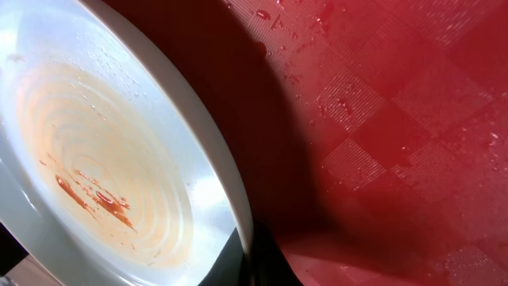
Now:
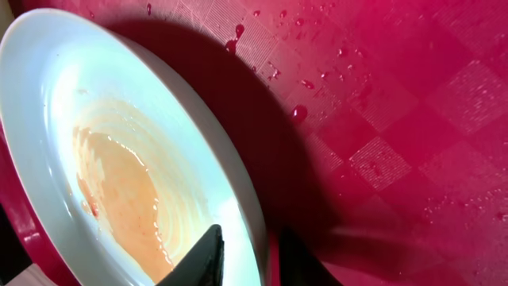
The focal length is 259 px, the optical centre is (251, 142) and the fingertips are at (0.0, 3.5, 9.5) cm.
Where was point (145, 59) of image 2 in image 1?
[93, 6]
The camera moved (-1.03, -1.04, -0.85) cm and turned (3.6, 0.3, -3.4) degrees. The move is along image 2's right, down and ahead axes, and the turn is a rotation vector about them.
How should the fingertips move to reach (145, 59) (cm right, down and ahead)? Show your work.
In image 1: (93, 6)
Lens distortion: small
With the camera's turn undone = (93, 6) rotated by (-3.6, -0.3, 3.4) degrees = (104, 17)
Disparity in y = 17 - 59 = -42 px
Pixels from centre = 17 - 142 = -125 px
Depth = (focal length × move down - pixels from centre × move ahead) / disparity = (259 × (-1.04) - (-125) × (-0.85)) / (-42) = (-269.36 - 106.25) / (-42) = -375.61 / (-42) = 8.9 cm
Right of the camera = (x - centre x) × depth / focal length = (145 - 251) × 8.9 / 259 = -3.6 cm
Down from the camera = (y - centre y) × depth / focal length = (59 - 142) × 8.9 / 259 = -2.9 cm
From the fingertips = (right, down, depth) - fingertips = (-3.6, -2.9, 8.9) - (0.0, 3.5, 9.5) = (-3.6, -6.4, -0.6) cm
Between the fingers? no
